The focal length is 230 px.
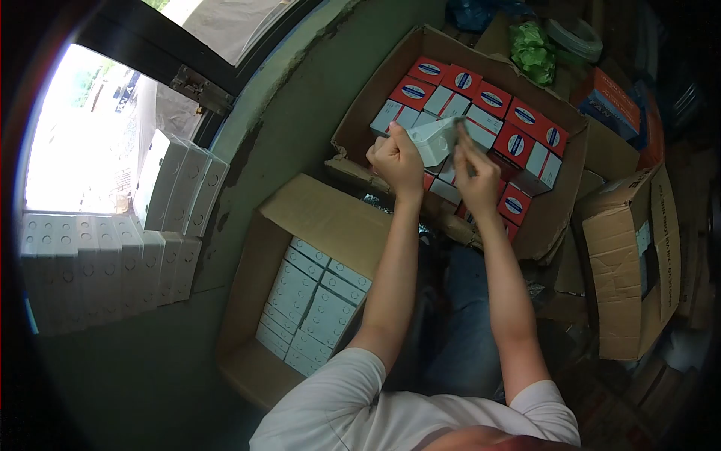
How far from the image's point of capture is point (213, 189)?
0.30 metres

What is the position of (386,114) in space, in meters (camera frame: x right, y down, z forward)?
(0.041, -0.369, 0.662)

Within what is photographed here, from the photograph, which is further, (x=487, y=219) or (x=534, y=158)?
(x=534, y=158)

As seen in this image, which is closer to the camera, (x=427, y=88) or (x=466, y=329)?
(x=466, y=329)

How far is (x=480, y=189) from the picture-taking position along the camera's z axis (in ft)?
1.01

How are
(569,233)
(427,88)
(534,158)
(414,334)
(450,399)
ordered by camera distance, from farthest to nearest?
(427,88) > (534,158) > (569,233) > (414,334) > (450,399)

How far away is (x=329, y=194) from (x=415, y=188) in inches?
8.07

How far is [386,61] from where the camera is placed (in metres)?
0.51

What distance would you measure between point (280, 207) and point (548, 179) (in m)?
0.76

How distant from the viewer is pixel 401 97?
658mm

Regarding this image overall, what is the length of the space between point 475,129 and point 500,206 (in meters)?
0.30

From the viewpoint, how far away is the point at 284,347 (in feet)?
2.12

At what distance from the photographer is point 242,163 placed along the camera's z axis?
1.113 feet

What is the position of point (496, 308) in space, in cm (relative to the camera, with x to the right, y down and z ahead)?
(20.0, 12.4, 32.1)

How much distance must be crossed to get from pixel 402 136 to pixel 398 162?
37 millimetres

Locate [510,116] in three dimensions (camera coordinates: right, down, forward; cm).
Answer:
(45.1, -37.5, 58.8)

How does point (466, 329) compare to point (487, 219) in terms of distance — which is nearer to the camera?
point (487, 219)

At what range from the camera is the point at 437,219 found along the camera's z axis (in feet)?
1.75

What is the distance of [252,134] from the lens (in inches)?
12.66

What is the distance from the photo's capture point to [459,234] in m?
0.53

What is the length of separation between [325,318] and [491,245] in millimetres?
491

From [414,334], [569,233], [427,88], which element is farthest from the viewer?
[427,88]

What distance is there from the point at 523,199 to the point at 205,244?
96.1 cm
